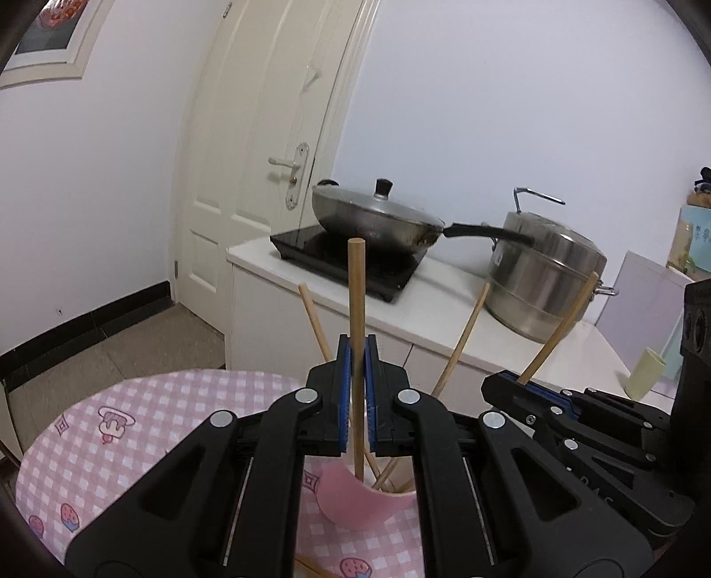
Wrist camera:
The pink cup near 356,500 is it farther from camera than point 350,352? Reply YES or NO.
YES

Estimate the camera's range to point 412,449. (Unit: cm) Round it. Digits only.
6

What's the difference between how far point 423,165 is and how far the upright wooden chopstick near 357,311 is from the camera? (Unit: cm) Round it. Digits only.
68

Camera-to-point 323,205 range? (Unit: cm) Round it. Digits only.
55

Which of these is closer to the viewer: point 330,451 or point 201,206?
point 330,451

